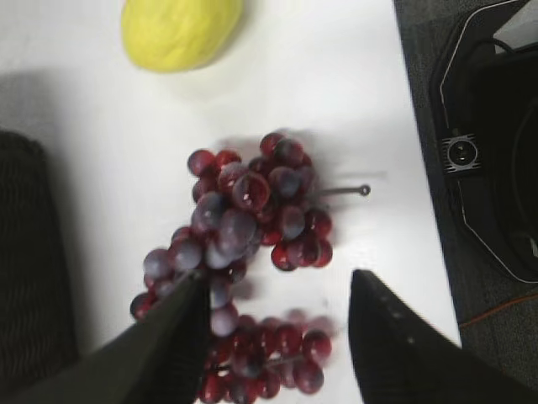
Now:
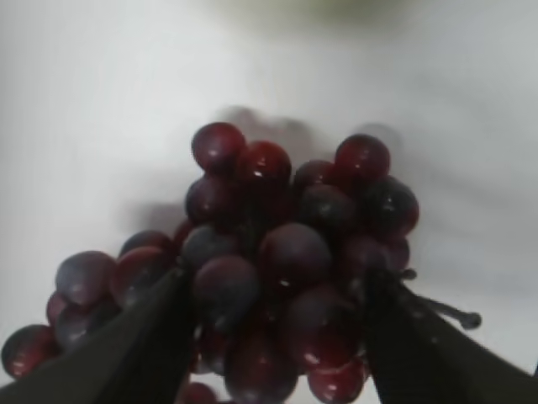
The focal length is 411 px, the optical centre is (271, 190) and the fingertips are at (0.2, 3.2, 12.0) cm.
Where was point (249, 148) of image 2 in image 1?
[216, 157]
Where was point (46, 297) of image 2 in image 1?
[141, 278]
